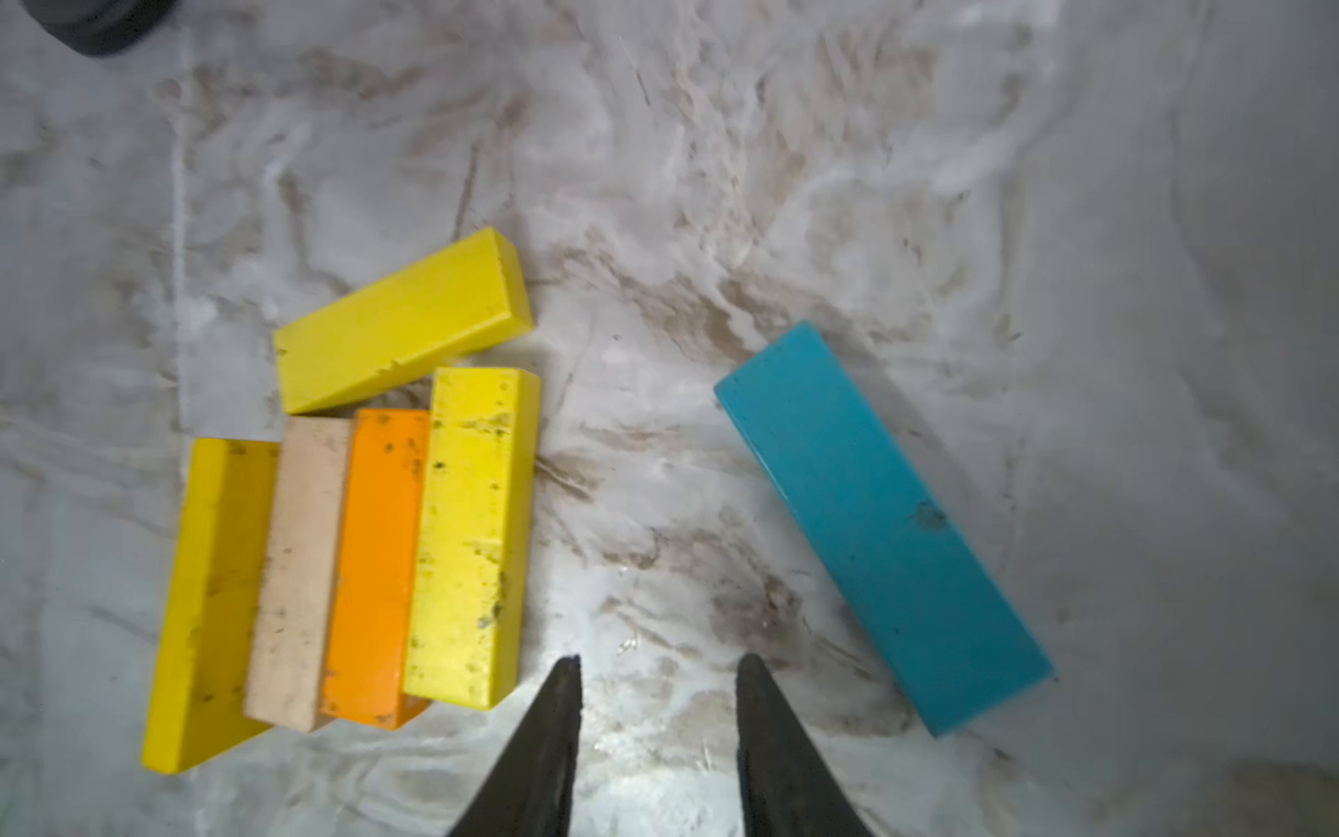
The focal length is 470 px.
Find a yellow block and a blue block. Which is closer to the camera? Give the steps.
Yellow block: pixel (443, 309), depth: about 14.7 cm
Blue block: pixel (959, 649), depth: about 10.2 cm
Comparison: 10.2 < 14.7
Closer: blue block
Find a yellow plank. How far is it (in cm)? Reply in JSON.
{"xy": [197, 725], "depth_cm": 14.0}
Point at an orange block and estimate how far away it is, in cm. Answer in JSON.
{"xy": [383, 495], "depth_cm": 14.6}
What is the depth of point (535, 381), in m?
0.145
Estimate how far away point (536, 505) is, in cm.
14.6
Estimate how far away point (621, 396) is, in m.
0.143
